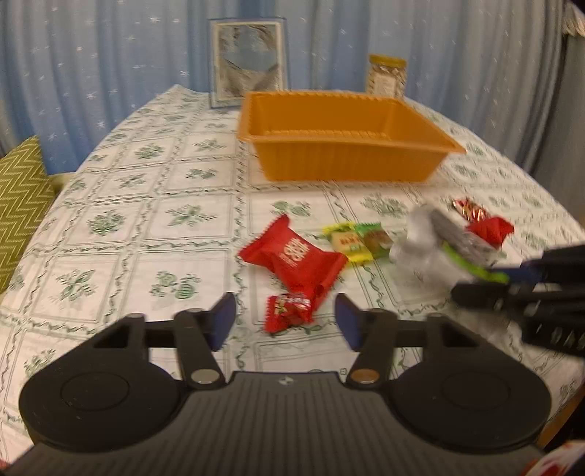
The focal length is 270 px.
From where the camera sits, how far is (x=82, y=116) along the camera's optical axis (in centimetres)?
70.6

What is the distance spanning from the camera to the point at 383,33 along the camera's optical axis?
2.219 ft

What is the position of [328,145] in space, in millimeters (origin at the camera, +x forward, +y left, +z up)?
(269, -44, 89)

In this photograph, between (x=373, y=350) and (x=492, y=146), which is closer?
(x=373, y=350)

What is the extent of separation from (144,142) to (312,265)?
38.0 cm

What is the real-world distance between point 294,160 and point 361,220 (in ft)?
0.314

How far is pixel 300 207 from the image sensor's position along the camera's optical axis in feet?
0.901

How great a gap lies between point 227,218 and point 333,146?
0.427 ft

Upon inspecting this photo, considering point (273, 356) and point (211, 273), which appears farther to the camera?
point (211, 273)

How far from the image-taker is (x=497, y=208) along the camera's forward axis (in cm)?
29.0

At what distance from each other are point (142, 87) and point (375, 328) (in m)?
0.940

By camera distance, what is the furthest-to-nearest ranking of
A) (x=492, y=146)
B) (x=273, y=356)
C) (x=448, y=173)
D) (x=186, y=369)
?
(x=492, y=146)
(x=448, y=173)
(x=273, y=356)
(x=186, y=369)

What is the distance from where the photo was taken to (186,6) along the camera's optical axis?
559mm

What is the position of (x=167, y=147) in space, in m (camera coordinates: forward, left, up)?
(0.388, 0.185, 0.132)

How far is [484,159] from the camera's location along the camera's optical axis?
414mm

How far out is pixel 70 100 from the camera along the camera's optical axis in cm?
67.2

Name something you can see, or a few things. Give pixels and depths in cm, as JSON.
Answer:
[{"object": "small red candy", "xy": [288, 309], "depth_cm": 16.7}, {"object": "tablecloth", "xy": [153, 219], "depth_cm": 25.5}]

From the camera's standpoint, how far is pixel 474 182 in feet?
1.119
